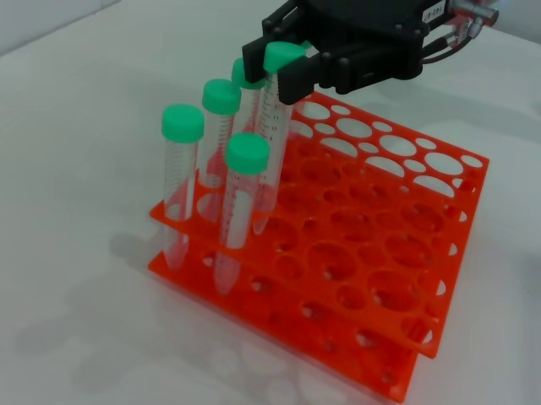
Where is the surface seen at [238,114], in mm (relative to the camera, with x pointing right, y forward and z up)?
(-16, 307, 54)

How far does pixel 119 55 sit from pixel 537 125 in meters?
0.457

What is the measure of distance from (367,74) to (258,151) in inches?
2.71

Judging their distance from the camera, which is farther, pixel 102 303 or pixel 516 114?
pixel 516 114

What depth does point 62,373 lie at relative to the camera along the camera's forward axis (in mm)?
263

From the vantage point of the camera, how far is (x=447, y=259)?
1.006ft

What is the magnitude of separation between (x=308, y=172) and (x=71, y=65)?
26.8 centimetres

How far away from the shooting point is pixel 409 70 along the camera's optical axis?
26.2cm

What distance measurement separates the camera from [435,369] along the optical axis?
0.310 m

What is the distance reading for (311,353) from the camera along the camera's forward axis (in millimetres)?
292

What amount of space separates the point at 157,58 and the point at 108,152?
16.5 centimetres

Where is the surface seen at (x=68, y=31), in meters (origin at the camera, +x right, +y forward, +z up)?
(-0.199, 0.526, 0.176)

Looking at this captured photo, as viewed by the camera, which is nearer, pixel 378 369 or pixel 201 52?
pixel 378 369

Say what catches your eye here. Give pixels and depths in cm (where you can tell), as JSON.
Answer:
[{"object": "rack", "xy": [354, 342], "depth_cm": 30.2}, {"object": "tube", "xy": [268, 143]}]

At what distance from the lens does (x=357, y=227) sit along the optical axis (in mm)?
315

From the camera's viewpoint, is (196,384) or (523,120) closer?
(196,384)

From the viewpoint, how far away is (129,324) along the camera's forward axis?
291 mm

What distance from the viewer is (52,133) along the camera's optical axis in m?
0.402
